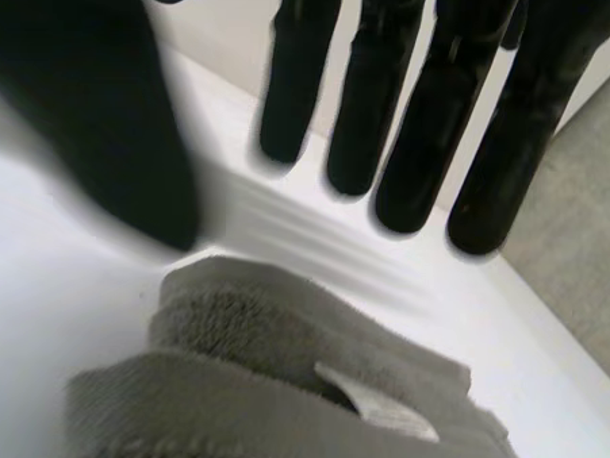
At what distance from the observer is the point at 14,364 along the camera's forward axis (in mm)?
143

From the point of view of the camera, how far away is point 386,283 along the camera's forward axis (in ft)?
1.19

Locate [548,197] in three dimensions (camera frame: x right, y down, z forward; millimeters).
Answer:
(340, -43, 742)

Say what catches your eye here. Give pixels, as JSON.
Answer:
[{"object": "small white label", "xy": [380, 408]}]

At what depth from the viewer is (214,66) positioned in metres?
0.55

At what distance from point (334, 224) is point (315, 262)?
8.1cm

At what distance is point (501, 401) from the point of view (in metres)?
0.33

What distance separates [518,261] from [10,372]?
71.0cm

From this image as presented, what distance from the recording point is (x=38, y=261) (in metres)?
0.18

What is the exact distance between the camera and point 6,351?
14.5 cm

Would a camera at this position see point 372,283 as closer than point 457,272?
Yes

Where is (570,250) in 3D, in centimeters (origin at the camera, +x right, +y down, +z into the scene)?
(34.4, 2.8, 68.5)

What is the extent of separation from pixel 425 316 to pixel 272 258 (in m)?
0.13

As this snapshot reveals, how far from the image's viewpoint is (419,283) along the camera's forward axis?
0.41 meters

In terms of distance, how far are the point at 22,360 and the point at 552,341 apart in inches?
20.63

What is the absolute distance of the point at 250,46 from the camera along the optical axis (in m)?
0.55

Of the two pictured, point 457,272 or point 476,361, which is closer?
point 476,361

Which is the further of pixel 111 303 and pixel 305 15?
pixel 111 303
